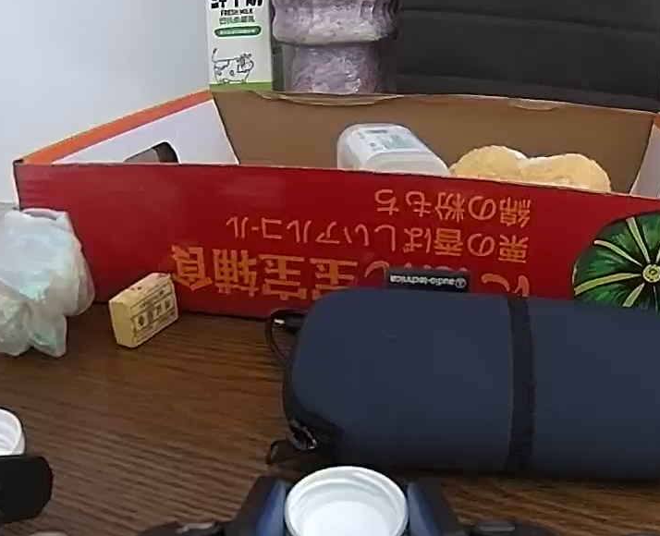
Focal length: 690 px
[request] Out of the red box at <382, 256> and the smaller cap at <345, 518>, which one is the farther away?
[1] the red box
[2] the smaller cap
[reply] [1]
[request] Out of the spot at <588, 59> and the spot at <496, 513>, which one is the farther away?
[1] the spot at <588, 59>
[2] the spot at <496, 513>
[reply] [1]
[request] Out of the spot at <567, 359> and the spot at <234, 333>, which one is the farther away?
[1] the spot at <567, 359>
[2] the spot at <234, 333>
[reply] [2]
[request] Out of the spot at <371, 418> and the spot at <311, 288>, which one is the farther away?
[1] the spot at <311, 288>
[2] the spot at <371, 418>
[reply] [1]
